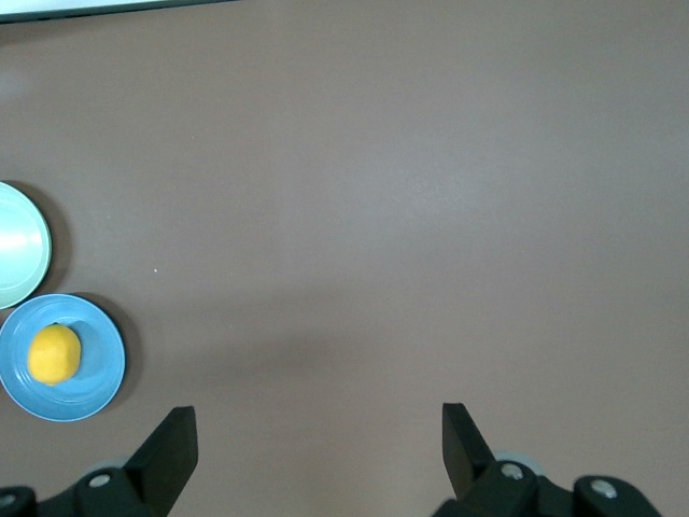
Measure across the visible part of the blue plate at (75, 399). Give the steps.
Physical size ≈ 19.8 cm
Edge pixels: (62, 294), (62, 421)
Size in pixels = 421 - 294 = 127 px
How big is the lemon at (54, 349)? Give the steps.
Physical size ≈ 8.7 cm
Edge pixels: (54, 324), (54, 385)
Size in pixels = 385 - 324 = 61 px
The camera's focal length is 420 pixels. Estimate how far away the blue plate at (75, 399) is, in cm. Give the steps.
Depth = focal length * physical size / size in pixels = 420 * 19.8 / 127 = 65.5 cm
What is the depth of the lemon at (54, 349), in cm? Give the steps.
Depth = focal length * physical size / size in pixels = 420 * 8.7 / 61 = 59.9 cm
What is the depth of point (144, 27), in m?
0.617
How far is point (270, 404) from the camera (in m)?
0.650
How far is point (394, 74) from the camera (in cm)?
61.2
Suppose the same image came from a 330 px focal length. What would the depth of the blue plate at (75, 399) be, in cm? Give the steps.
Depth = focal length * physical size / size in pixels = 330 * 19.8 / 127 = 51.4 cm
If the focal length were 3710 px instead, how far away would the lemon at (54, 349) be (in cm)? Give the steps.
Depth = focal length * physical size / size in pixels = 3710 * 8.7 / 61 = 529.1 cm
